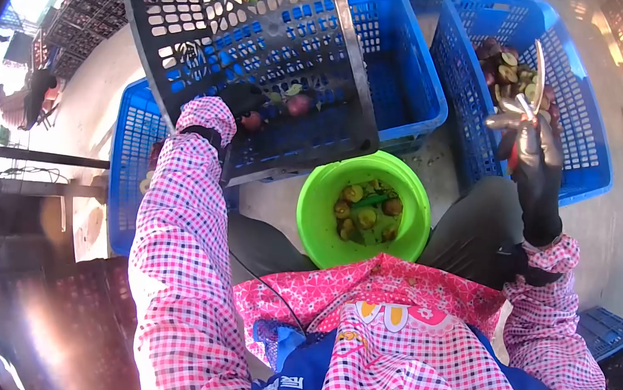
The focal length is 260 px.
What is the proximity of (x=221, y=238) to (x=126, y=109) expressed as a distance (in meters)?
0.73

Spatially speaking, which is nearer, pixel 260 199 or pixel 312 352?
pixel 312 352

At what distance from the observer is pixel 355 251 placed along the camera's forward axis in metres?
0.71

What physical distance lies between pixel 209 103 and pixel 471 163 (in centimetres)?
59.9

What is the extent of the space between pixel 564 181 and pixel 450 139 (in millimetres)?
394

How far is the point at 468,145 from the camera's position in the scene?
21.73 inches

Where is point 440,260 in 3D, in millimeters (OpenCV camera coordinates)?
(209, 107, 378)

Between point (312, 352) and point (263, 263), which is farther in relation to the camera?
point (263, 263)

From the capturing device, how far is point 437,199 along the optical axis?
697mm

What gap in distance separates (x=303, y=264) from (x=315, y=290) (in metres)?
0.10

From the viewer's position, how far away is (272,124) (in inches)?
25.37

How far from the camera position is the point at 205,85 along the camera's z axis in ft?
1.93

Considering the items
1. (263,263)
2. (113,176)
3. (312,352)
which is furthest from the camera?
(113,176)

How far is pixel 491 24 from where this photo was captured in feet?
1.61

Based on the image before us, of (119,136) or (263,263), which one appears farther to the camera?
(119,136)

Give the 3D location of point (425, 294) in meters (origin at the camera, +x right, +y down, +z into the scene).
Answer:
(0.185, 0.167, 0.376)

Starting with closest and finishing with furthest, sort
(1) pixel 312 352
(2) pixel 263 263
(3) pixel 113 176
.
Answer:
(1) pixel 312 352
(2) pixel 263 263
(3) pixel 113 176

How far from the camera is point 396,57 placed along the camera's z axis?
65.8 cm

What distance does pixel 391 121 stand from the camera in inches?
29.04

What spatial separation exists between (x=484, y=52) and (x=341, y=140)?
0.59m

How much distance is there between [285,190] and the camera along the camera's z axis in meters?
0.86

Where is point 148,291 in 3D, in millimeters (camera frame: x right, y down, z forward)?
(-159, 88, 199)

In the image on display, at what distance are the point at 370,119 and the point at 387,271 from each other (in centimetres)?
26.8
